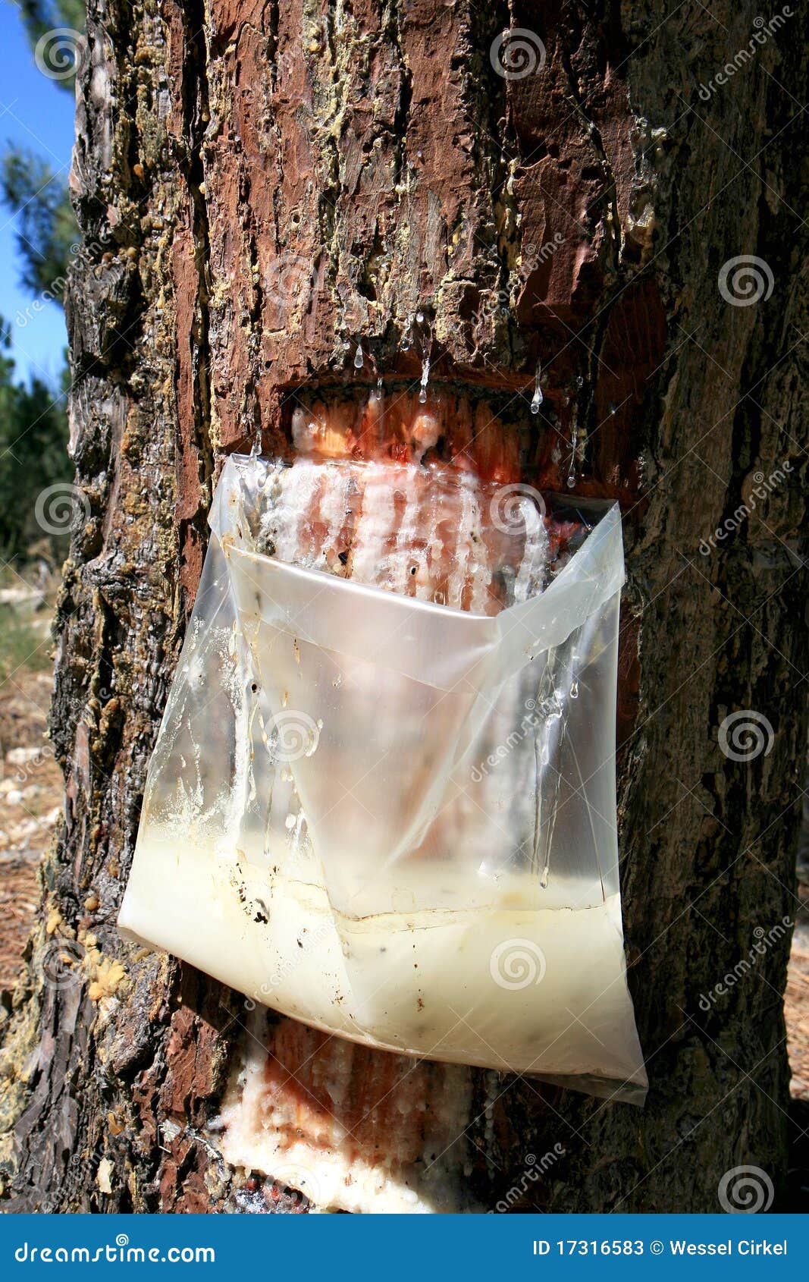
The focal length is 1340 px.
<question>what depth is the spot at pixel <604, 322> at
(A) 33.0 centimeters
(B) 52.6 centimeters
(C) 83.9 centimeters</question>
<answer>(B)</answer>
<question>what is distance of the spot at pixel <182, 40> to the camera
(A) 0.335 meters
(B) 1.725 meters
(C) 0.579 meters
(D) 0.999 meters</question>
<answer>(C)</answer>
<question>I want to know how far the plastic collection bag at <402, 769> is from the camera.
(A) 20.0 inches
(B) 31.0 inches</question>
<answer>(A)</answer>
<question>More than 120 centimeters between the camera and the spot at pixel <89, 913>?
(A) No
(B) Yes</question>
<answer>(A)</answer>
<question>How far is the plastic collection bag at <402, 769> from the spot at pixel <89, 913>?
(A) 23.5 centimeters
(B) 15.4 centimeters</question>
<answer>(A)</answer>
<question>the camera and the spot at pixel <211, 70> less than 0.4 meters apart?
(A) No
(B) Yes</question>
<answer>(A)</answer>
